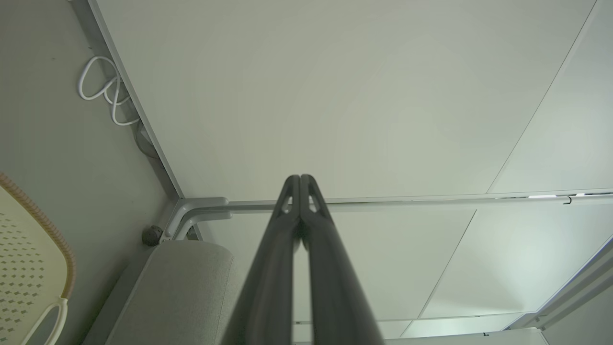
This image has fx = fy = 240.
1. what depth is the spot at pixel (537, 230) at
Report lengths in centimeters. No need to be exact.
About 102 centimeters from the camera.
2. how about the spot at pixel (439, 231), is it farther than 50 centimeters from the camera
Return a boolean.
True
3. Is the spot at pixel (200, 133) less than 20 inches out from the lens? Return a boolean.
False
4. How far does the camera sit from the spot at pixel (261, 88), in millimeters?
It's roughly 642 millimeters from the lens.
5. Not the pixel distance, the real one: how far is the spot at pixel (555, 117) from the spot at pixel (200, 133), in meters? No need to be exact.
Straight line: 1.12 meters.
